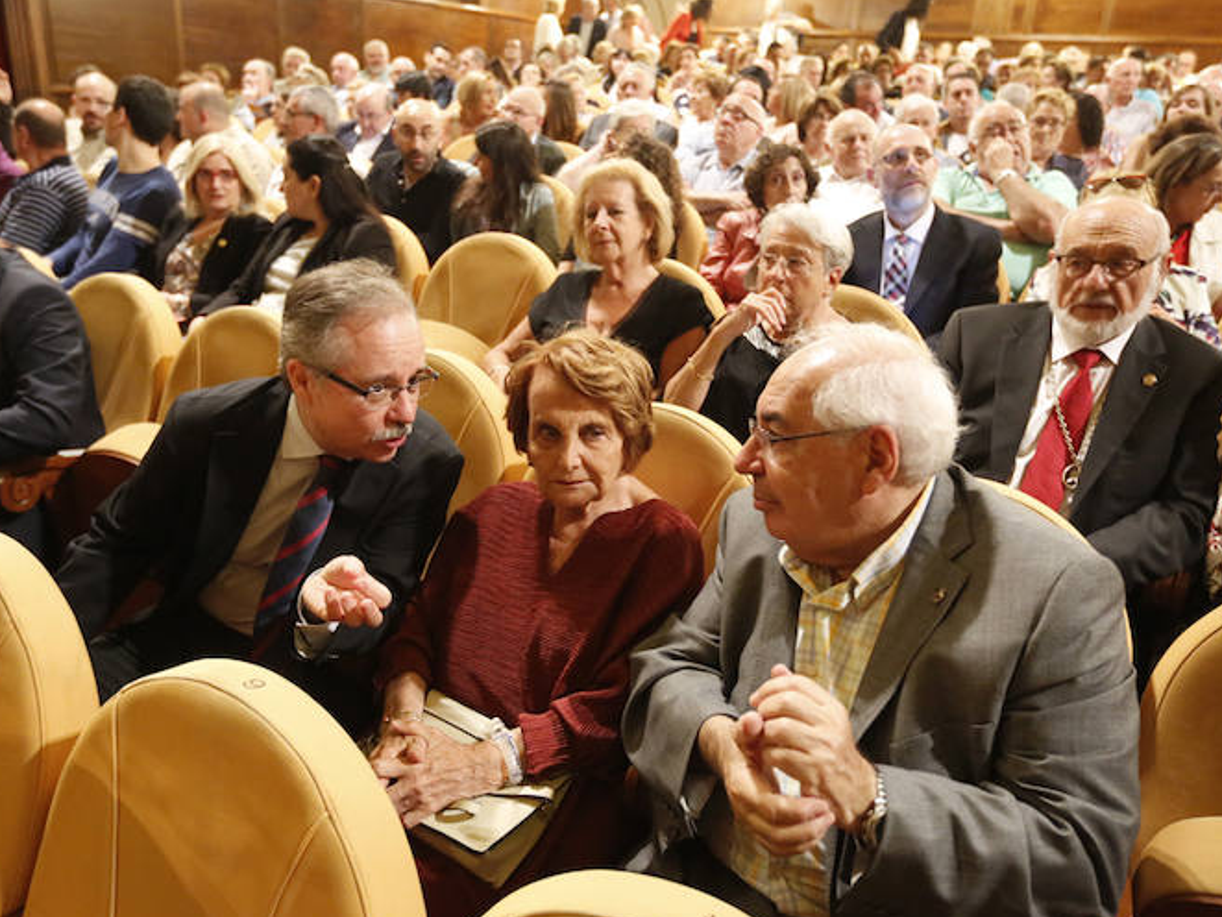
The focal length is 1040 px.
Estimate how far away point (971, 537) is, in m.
1.03
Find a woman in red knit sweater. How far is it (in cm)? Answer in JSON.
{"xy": [537, 620], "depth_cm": 128.2}
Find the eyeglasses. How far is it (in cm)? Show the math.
Location: (385, 389)
Opposite edges: (317, 372), (431, 387)
Size in the image = √((431 - 317)² + (387 - 372)²) = 115 px
True size ≈ 15.2 cm
Depth = focal length × true size / size in the image = 1040 × 15.2 / 115 = 137.5 cm
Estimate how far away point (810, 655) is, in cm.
109.9
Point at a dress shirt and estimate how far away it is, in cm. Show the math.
Location: (836, 672)
Opposite edges: (766, 893), (928, 483)
Size in the image = √((928 - 766)² + (893 - 483)²) = 441 px
True size ≈ 45.5 cm
Depth = focal length × true size / size in the image = 1040 × 45.5 / 441 = 107.3 cm
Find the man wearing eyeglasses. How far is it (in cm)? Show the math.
Location: (1099, 402)
Opposite edges: (1065, 220), (1158, 657)
Size in the image = √((1158 - 1065)² + (657 - 220)²) = 447 px
True size ≈ 66.2 cm
Depth = focal length × true size / size in the image = 1040 × 66.2 / 447 = 154.0 cm
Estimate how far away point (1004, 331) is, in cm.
168.3
